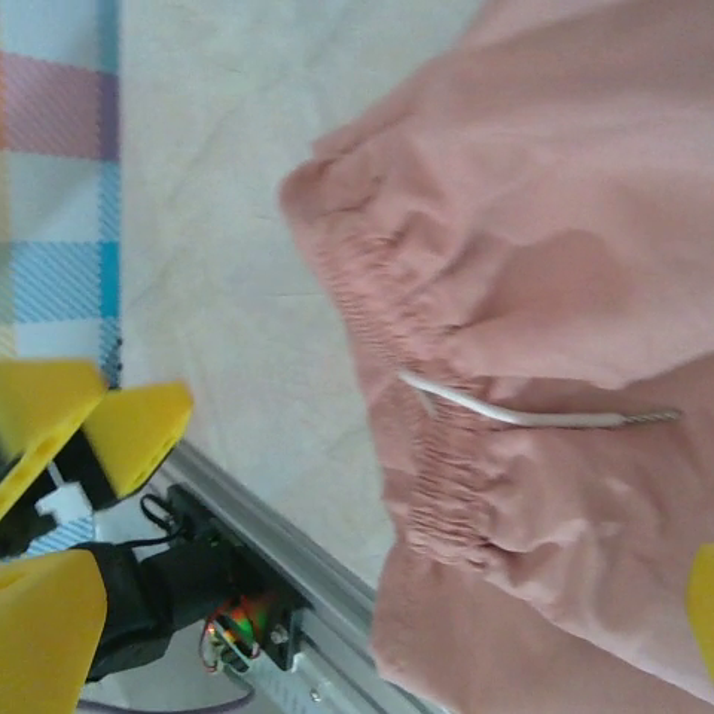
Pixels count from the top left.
- How do I get my jaws over to the pink cloth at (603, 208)? Need all three directions. In centimeters, please.
- 6.4 cm to the right, 3.6 cm up, 10.8 cm forward.
- Tool tip moves 5 cm along its heading. Still short of the white drawstring afterwards?
- Yes.
- Is the white drawstring left or right of the gripper, and by how much (centimeters)?
- 7.9 cm to the right.
